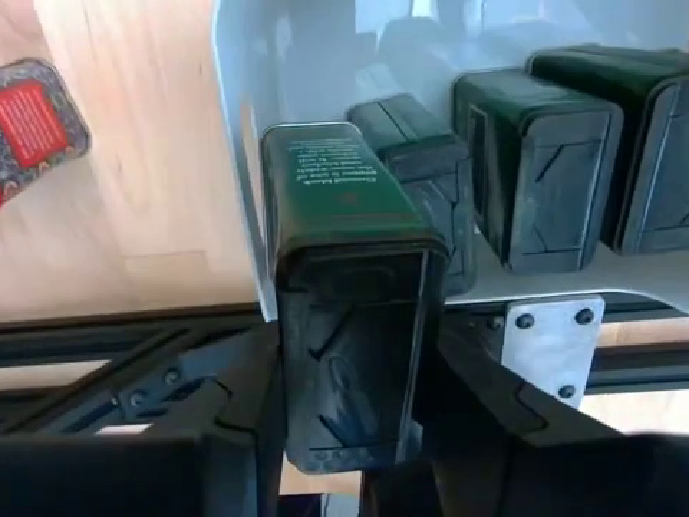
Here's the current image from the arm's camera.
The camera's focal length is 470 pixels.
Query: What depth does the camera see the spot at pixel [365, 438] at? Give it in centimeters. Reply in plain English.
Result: From the lens, the spot at pixel [365, 438] is about 9.7 centimeters away.
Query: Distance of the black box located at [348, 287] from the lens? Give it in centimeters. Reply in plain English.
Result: The distance between the lens and the black box located at [348, 287] is 8.1 centimeters.
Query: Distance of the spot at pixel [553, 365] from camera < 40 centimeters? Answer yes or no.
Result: Yes
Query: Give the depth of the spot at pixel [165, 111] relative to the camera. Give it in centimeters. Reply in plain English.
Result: The spot at pixel [165, 111] sits 21.4 centimeters from the camera.
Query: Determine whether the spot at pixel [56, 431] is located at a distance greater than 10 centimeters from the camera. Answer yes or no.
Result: Yes
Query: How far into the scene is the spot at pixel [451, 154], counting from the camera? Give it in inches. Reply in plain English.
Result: Along the camera's viewing axis, the spot at pixel [451, 154] is 6.1 inches out.
